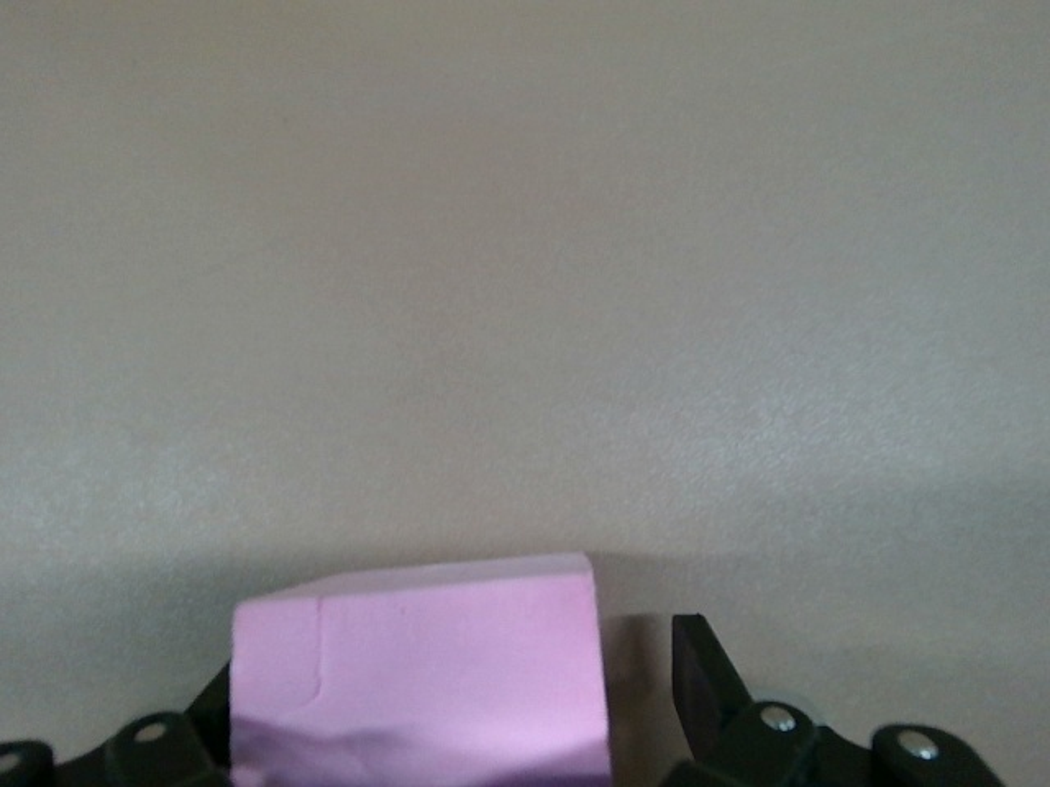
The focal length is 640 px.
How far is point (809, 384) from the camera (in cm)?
17.4
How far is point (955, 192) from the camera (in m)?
0.183
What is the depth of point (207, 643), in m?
0.165
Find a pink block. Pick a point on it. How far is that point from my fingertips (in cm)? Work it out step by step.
Where the fingertips would meet: at (487, 627), depth ≈ 16.4 cm
Pink block: at (432, 676), depth ≈ 10.8 cm
Forward = object depth − fingertip depth = 10.8 − 16.4 = -5.6 cm
Right of the fingertips ≈ -0.6 cm
Down from the fingertips ≈ -1.2 cm
Total distance = √(forward² + right² + down²) = √((-5.6)² + (-0.6)² + (-1.2)²) = 5.8 cm
